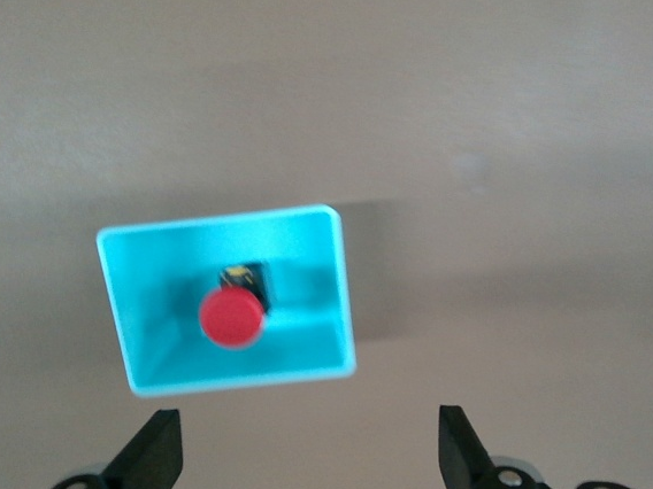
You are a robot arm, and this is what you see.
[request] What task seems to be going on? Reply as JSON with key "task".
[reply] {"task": "picking up or placing a red-capped object in a blue bin"}
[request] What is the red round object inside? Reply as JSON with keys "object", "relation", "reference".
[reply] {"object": "red round object", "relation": "in", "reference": "blue bin"}
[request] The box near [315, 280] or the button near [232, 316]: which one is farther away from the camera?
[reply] box
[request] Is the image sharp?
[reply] No, slightly blurry
